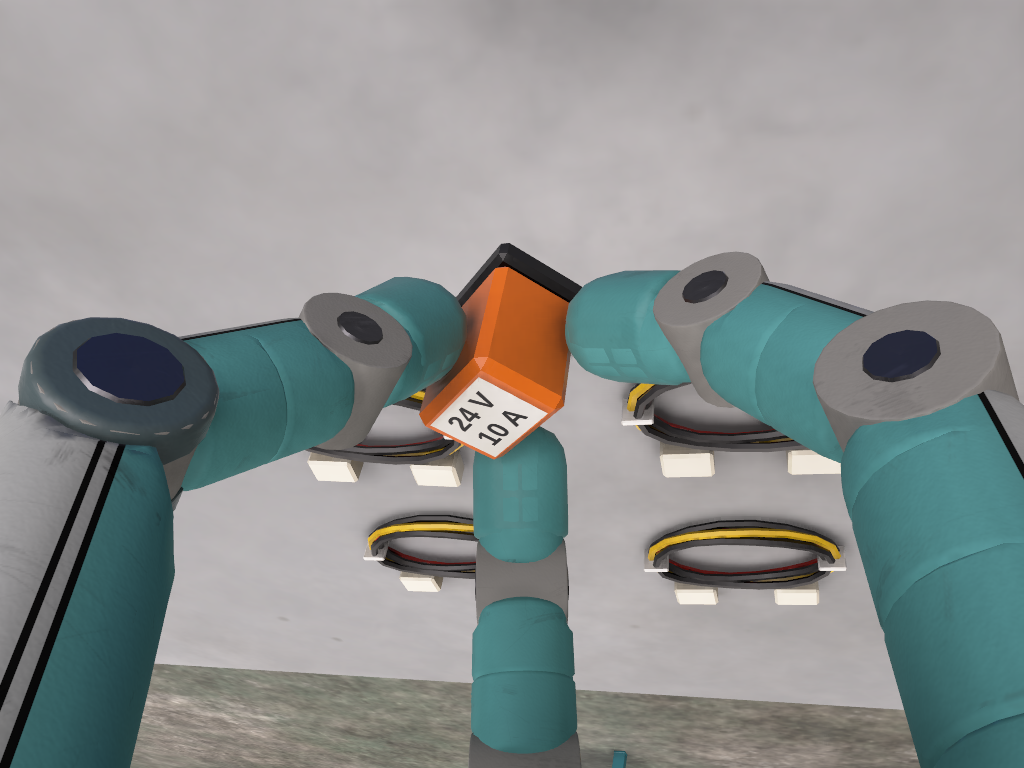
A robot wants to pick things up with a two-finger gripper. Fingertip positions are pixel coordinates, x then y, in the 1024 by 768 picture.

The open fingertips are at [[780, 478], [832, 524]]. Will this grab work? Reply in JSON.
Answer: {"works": false, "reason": "misses"}

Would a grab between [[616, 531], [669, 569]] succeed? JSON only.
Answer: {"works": false, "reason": "slips"}

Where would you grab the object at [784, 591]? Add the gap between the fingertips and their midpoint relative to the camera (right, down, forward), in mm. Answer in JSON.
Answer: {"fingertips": [[727, 517], [733, 591]], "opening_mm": 87, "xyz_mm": [124, 98, 437]}

